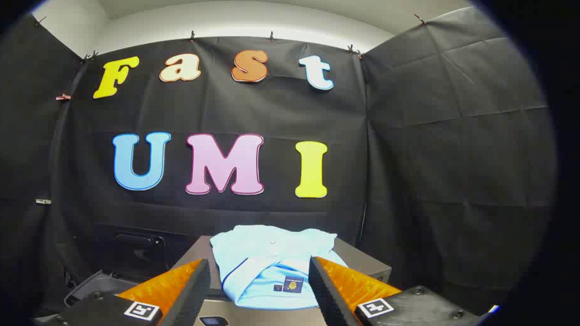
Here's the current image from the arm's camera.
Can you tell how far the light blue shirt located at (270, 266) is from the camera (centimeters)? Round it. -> 29 centimeters
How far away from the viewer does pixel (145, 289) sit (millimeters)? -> 73 millimeters
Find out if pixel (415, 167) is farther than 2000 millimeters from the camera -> no
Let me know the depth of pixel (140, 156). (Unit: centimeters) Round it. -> 81 centimeters
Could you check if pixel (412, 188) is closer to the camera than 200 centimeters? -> yes
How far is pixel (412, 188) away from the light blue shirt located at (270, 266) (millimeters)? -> 853 millimeters
